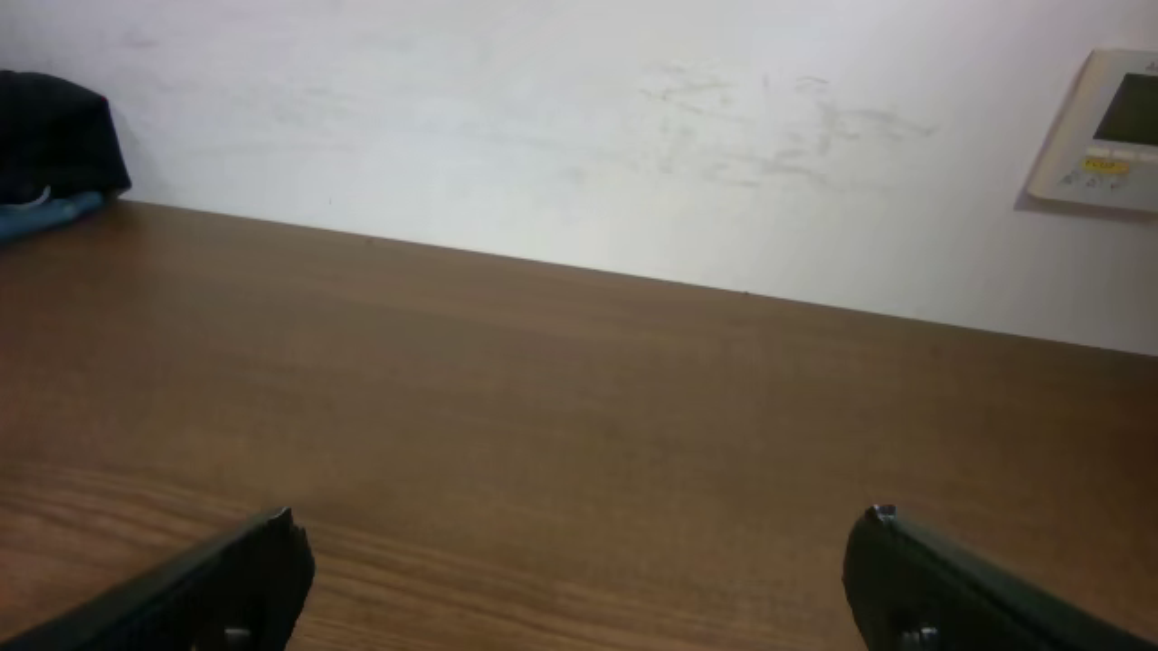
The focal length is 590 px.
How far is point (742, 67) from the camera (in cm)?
52.2
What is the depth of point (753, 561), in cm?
31.3
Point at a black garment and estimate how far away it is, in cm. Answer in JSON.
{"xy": [58, 134], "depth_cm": 57.7}
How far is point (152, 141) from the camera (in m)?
0.63
